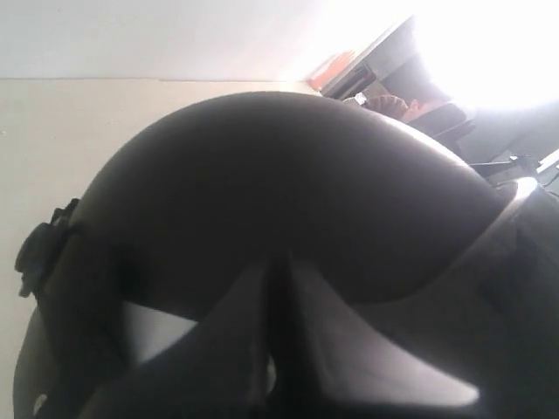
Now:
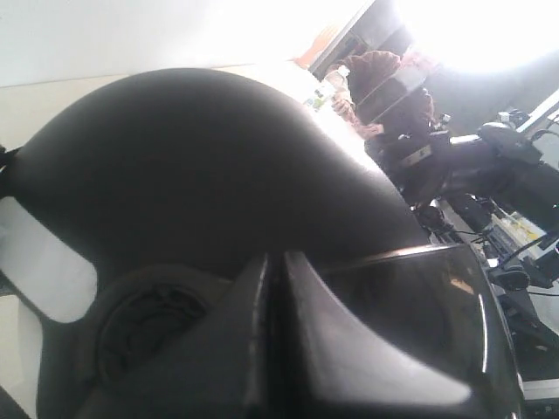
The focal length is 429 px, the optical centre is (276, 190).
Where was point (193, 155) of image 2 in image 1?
[353, 180]
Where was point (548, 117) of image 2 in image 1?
[556, 166]
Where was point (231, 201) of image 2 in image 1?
[394, 232]
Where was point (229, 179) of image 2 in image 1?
[391, 208]
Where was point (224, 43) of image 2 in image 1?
[250, 57]
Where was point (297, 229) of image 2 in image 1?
[462, 269]
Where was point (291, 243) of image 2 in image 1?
[457, 284]
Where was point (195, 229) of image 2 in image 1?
[358, 257]
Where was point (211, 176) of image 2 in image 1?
[373, 204]
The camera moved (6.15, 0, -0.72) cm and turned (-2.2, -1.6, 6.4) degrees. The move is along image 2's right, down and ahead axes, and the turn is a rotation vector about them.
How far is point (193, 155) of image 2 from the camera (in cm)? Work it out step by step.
Match in image 1: (353, 180)
Lens distortion: small
Without the rotation = (353, 180) rotated by (2.2, 1.6, -6.4) degrees = (363, 154)
Disparity in x = 363 - 193 = 170 px
Pixels from centre = 363 - 276 = 87 px
Depth = (focal length · move right - pixels from centre · move ahead) / disparity = (429 · 6.15 - 87 · (-0.72)) / 170 = (2638.35 - (-62.64)) / 170 = 2700.99 / 170 = 15.9 cm
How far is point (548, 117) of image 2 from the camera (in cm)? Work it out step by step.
Match in image 1: (556, 166)
Lens distortion: small
Without the rotation = (556, 166) rotated by (2.2, 1.6, -6.4) degrees = (569, 116)
Disparity in x = 569 - 548 = 21 px
Pixels from centre = 569 - 276 = 293 px
Depth = (focal length · move right - pixels from centre · move ahead) / disparity = (429 · 6.15 - 293 · (-0.72)) / 21 = (2638.35 - (-210.96)) / 21 = 2849.31 / 21 = 135.7 cm
